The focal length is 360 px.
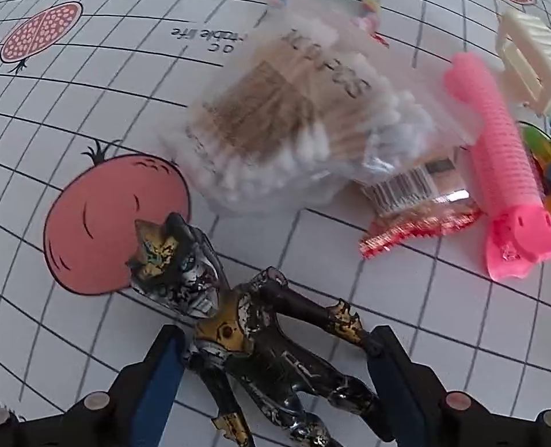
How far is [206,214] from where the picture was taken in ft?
0.46

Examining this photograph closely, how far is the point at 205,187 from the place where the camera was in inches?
4.25

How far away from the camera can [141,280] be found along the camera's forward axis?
99mm

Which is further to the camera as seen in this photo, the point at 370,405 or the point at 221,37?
the point at 221,37

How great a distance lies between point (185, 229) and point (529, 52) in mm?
172

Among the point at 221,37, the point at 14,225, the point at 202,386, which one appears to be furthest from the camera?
the point at 221,37

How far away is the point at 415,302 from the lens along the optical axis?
0.13 m

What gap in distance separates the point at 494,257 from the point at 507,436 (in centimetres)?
8.4

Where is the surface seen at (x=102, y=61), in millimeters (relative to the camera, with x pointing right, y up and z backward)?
(-98, 94, -169)

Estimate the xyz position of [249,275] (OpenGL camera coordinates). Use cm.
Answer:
(-1.0, -2.0, -13.1)

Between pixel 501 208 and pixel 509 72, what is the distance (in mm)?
93

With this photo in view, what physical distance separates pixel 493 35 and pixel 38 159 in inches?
11.24

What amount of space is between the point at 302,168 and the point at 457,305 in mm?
86

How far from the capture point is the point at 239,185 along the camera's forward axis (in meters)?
0.10

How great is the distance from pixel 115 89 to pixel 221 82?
0.08 m

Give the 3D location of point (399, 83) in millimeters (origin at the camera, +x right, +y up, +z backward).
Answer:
(38, 43, -97)

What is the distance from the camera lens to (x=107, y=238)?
0.445 ft

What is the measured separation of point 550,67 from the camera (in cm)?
11.4

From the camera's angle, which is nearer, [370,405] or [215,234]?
[370,405]

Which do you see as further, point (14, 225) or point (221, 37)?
point (221, 37)

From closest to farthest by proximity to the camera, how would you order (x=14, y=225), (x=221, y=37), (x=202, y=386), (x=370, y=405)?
(x=370, y=405)
(x=202, y=386)
(x=14, y=225)
(x=221, y=37)

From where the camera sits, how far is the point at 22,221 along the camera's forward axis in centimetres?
13.8

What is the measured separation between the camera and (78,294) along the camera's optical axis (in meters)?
0.13
